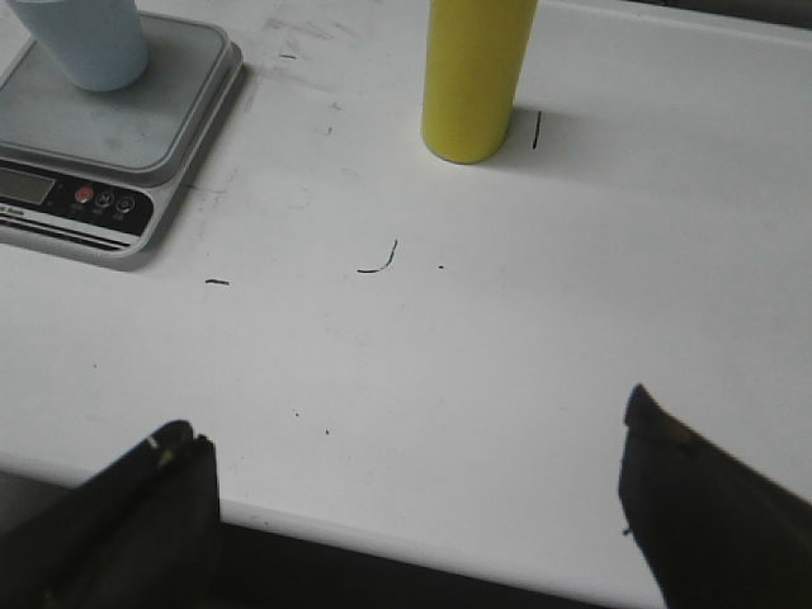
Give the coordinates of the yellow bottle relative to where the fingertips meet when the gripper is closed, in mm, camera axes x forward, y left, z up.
(241, -40, 175)

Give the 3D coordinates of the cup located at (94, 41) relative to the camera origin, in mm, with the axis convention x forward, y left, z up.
(392, 191, 154)

